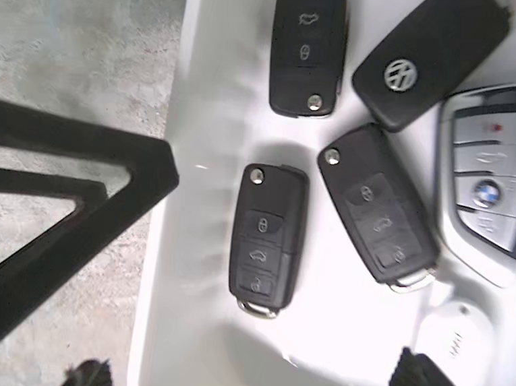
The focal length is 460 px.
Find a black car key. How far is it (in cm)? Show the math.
Pixel: (453, 30)
Opposite edges: (405, 18), (463, 79)
Size in the image = √((463 − 405)² + (79 − 18)²) = 84 px
Actual size ≈ 3.3 cm
Depth = focal length × actual size ÷ size in the image = 460 × 3.3 ÷ 84 = 18.1 cm
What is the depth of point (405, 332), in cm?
20.0
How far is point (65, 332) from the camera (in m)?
0.26
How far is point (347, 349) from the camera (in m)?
0.21
